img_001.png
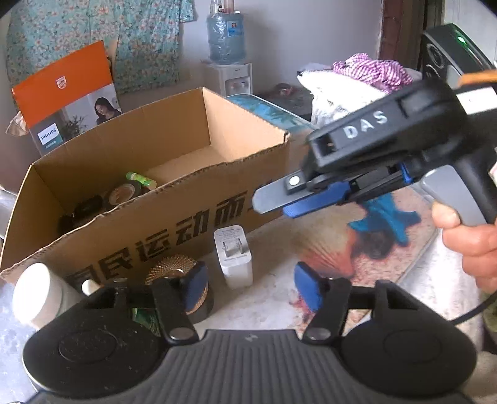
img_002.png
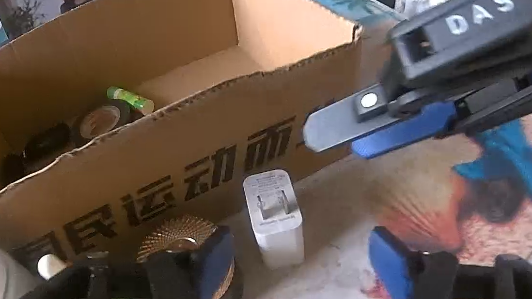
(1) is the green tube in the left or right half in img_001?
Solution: left
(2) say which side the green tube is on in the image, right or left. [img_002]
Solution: left
